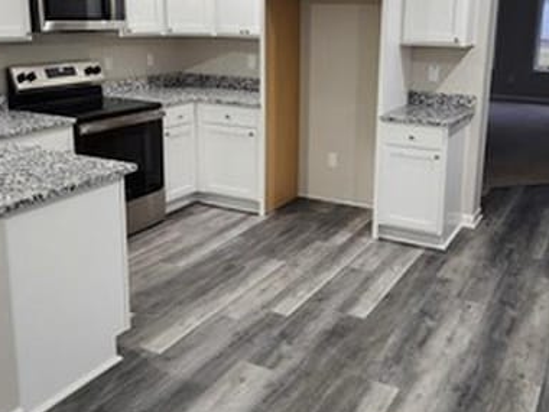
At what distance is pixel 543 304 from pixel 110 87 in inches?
142

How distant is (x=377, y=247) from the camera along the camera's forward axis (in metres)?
4.46

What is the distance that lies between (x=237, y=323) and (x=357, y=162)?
7.41 feet

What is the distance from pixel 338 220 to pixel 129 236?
5.39 ft

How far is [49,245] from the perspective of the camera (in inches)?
99.8

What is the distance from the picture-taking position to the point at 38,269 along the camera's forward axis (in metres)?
2.51

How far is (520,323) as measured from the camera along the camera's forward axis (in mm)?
3411

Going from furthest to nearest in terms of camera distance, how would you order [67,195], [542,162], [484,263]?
1. [542,162]
2. [484,263]
3. [67,195]

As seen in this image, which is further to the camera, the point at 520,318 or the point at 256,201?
the point at 256,201

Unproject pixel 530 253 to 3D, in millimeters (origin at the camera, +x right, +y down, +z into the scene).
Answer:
(1836, 340, 4342)

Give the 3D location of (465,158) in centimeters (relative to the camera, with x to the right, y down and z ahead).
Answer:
(149, -37, 470)

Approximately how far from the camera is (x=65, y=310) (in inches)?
106

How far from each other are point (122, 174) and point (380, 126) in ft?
7.26

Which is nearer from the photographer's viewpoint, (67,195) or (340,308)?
(67,195)

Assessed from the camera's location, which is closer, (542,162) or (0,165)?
(0,165)

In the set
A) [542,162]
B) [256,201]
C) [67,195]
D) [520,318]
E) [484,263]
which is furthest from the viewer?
[542,162]

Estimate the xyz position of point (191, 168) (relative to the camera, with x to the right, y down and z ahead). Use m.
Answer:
(-0.69, -0.32, 5.15)

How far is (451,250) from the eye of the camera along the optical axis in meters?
4.39

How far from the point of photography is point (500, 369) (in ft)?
9.81

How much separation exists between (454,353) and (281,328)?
0.91 metres

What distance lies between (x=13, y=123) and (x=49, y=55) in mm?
968

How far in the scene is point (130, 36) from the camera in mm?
4958

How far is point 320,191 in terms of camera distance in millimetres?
5504
